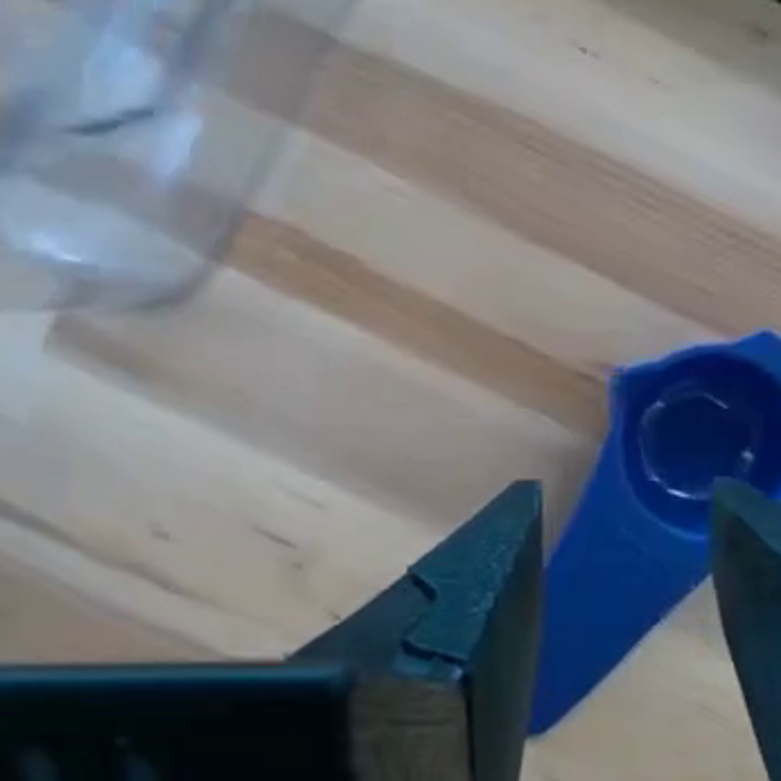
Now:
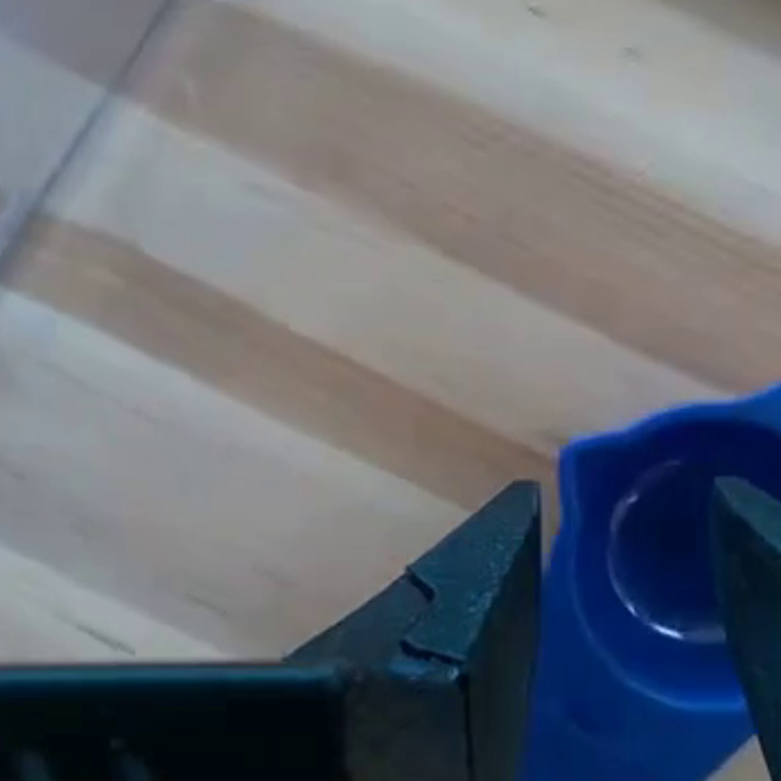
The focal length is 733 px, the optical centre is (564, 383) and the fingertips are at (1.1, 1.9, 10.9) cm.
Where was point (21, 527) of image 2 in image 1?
[245, 427]
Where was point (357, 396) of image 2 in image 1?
[464, 337]
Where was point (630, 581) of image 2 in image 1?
[657, 460]
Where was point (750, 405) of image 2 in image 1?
[737, 346]
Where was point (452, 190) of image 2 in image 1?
[526, 189]
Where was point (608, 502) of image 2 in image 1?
[641, 407]
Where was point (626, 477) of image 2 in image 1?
[654, 392]
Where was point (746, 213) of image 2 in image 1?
[736, 203]
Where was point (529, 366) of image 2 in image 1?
[582, 315]
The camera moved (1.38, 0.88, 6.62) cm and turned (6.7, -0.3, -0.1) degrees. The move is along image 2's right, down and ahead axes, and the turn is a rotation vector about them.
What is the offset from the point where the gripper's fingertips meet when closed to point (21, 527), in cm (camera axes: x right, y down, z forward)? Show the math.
In image 1: (245, 427)
Lens distortion: small
Without the rotation = (245, 427) rotated by (-6.7, 0.3, 0.1) degrees = (245, 513)
Parallax in x = 245 - 21 = 224 px
Pixels from centre = 245 - 564 = -319 px
Depth = (focal length * move right - pixels from centre * move ahead) / parallax = (733 * 1.38 - (-319) * 6.62) / 224 = (1011.54 - (-2111.78)) / 224 = 3123.32 / 224 = 13.9 cm
Right of the camera = (x - centre x) * depth / focal length = (21 - 564) * 13.9 / 733 = -10.3 cm
Down from the camera = (y - centre y) * depth / focal length = (527 - 383) * 13.9 / 733 = 2.7 cm
From the fingertips = (right, down, depth) - fingertips = (-10.3, 2.7, 13.9) - (1.1, 1.9, 10.9) = (-11.4, 0.8, 3.0) cm
Would the fingertips close on that exact spot? no
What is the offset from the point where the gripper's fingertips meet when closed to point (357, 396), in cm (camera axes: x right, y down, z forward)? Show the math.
In image 1: (464, 337)
Lens distortion: small
Without the rotation = (464, 337) rotated by (-6.7, 0.3, 0.1) degrees = (468, 423)
Parallax in x = 468 - 357 = 111 px
Pixels from centre = 468 - 564 = -96 px
Depth = (focal length * move right - pixels from centre * move ahead) / parallax = (733 * 1.38 - (-96) * 6.62) / 111 = (1011.54 - (-635.52)) / 111 = 1647.06 / 111 = 14.8 cm
Right of the camera = (x - centre x) * depth / focal length = (357 - 564) * 14.8 / 733 = -4.2 cm
Down from the camera = (y - centre y) * depth / focal length = (396 - 383) * 14.8 / 733 = 0.3 cm
From the fingertips = (right, down, depth) - fingertips = (-4.2, 0.3, 14.8) - (1.1, 1.9, 10.9) = (-5.3, -1.6, 3.9) cm
Would the fingertips close on that exact spot? no
